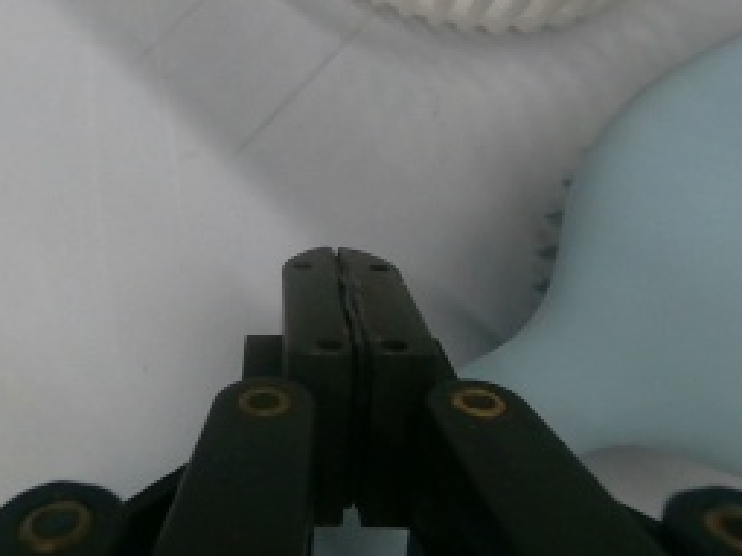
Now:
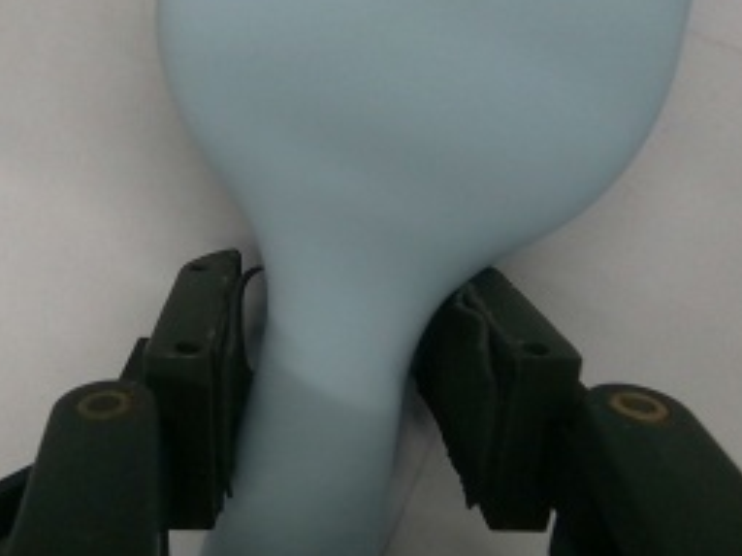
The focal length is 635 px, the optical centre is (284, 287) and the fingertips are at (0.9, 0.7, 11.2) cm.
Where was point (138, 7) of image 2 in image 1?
[475, 153]
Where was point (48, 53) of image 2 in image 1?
[386, 166]
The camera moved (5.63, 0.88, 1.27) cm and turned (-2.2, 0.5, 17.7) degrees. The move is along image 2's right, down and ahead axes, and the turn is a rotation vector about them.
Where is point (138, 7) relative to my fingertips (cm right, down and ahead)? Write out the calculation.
Same point in image 1: (475, 153)
Lens distortion: small
With the camera's turn undone = (475, 153) rotated by (2.2, -0.5, -17.7) degrees = (417, 76)
Parallax in x = 417 - 138 = 279 px
Pixels from centre = 417 - 284 = 133 px
Depth = (focal length × move right - pixels from centre × move ahead) / parallax = (635 × 5.63 - 133 × 1.27) / 279 = (3575.05 - 168.91) / 279 = 3406.14 / 279 = 12.2 cm
Right of the camera = (x - centre x) × depth / focal length = (138 - 284) × 12.2 / 635 = -2.8 cm
Down from the camera = (y - centre y) × depth / focal length = (7 - 287) × 12.2 / 635 = -5.4 cm
Offset = (right, down, depth) - fingertips = (-2.8, -5.4, 12.2) - (0.9, 0.7, 11.2) = (-3.7, -6.1, 1.0) cm
Between the fingers? no
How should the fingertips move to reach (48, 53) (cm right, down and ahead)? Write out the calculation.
Same point in image 1: (386, 166)
Lens distortion: small
With the camera's turn undone = (386, 166) rotated by (2.2, -0.5, -17.7) degrees = (336, 116)
Parallax in x = 336 - 48 = 288 px
Pixels from centre = 336 - 284 = 52 px
Depth = (focal length × move right - pixels from centre × move ahead) / parallax = (635 × 5.63 - 52 × 1.27) / 288 = (3575.05 - 66.04) / 288 = 3509.01 / 288 = 12.2 cm
Right of the camera = (x - centre x) × depth / focal length = (48 - 284) × 12.2 / 635 = -4.5 cm
Down from the camera = (y - centre y) × depth / focal length = (53 - 287) × 12.2 / 635 = -4.5 cm
Offset = (right, down, depth) - fingertips = (-4.5, -4.5, 12.2) - (0.9, 0.7, 11.2) = (-5.4, -5.2, 1.0) cm
Between the fingers? no
